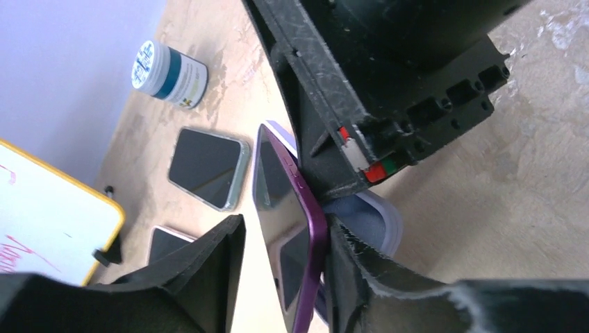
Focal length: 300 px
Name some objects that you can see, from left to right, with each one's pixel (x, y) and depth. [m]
white board: [52, 224]; 0.432 m
white plastic jar: [160, 71]; 0.337 m
black smartphone: [211, 167]; 0.320 m

